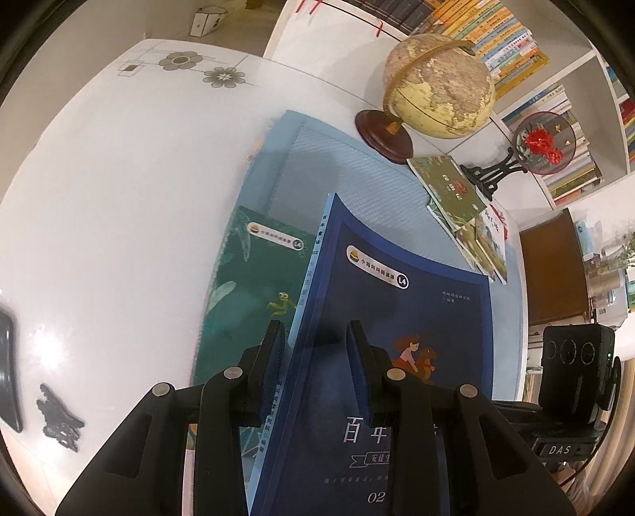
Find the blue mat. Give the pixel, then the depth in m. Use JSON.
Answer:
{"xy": [357, 179], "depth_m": 0.343}

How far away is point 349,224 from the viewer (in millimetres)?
149

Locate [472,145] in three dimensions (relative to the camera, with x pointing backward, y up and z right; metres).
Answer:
(-0.472, 0.304, 0.401)

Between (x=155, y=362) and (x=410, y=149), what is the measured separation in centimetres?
52.5

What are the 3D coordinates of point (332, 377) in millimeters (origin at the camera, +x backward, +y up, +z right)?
(-114, -57, 9)

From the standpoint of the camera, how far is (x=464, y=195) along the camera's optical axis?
461mm

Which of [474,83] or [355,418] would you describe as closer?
[355,418]

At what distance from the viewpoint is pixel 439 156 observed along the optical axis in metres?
0.488

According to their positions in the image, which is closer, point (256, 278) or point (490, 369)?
point (490, 369)

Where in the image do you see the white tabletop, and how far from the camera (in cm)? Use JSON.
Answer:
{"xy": [119, 199], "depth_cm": 20.5}

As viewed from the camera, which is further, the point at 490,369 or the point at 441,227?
the point at 441,227

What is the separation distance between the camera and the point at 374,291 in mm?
143

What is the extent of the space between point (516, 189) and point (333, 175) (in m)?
0.629

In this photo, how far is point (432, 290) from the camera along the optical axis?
0.161 metres

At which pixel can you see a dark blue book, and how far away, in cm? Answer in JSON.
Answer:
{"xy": [397, 318], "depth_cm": 14.3}

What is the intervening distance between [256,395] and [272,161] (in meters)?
0.284

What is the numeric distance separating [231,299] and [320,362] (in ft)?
0.351

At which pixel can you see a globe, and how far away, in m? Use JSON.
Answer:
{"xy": [439, 85], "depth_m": 0.226}

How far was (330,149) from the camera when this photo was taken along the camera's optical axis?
33.9cm

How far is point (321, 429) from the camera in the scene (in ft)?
0.335

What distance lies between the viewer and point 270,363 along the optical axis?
8.5 cm
